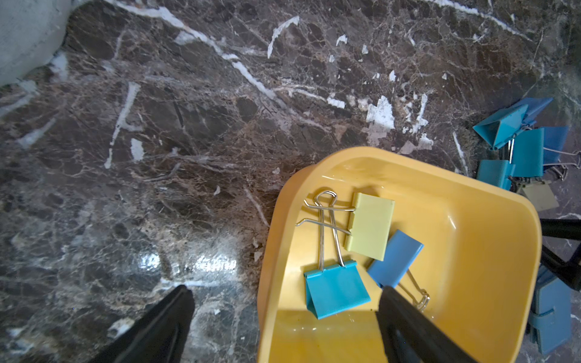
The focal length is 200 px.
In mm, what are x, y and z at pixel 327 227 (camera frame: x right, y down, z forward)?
(38, 40, 182)

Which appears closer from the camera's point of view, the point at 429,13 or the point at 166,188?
the point at 166,188

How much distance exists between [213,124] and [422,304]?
0.274 meters

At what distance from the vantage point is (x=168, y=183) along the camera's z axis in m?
0.143

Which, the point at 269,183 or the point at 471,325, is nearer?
the point at 269,183

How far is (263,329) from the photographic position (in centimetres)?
10.4

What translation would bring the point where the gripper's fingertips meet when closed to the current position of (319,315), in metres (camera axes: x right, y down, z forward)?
(0.026, 0.048, 0.064)

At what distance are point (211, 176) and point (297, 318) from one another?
0.447ft

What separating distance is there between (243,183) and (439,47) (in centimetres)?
24.0

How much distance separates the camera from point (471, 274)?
0.215 metres

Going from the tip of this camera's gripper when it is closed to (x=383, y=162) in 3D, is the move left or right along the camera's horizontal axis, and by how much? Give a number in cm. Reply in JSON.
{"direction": "right", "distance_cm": 5.8}

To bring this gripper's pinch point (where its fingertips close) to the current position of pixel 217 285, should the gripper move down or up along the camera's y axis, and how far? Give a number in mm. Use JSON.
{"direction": "down", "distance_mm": 26}

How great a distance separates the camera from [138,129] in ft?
0.445

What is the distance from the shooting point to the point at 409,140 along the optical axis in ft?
0.684

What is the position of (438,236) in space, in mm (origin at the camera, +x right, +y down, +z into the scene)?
(171, 58, 226)

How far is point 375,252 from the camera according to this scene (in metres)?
0.176

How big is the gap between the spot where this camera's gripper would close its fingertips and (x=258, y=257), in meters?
0.076

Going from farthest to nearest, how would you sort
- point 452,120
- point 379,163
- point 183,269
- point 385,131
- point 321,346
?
point 452,120, point 385,131, point 321,346, point 183,269, point 379,163

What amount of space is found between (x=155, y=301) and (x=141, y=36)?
0.170m

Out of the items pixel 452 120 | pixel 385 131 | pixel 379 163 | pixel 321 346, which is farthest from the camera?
pixel 452 120

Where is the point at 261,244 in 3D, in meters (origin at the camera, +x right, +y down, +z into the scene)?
(-0.019, 0.050, 0.168)

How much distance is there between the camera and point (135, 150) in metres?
0.136

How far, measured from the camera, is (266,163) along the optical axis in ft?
0.538

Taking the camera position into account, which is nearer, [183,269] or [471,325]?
[183,269]

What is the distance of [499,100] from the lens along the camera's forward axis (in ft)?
0.810

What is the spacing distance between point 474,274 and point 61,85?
37.5 centimetres

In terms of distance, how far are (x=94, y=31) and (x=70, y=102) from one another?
0.044 meters
